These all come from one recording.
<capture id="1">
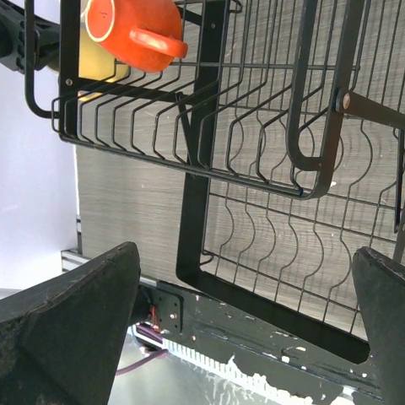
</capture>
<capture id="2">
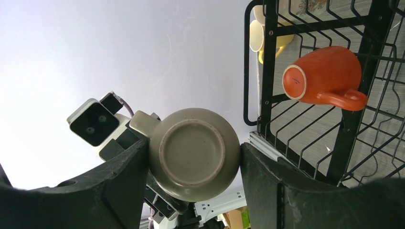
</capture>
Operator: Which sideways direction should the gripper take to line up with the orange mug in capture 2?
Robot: Right
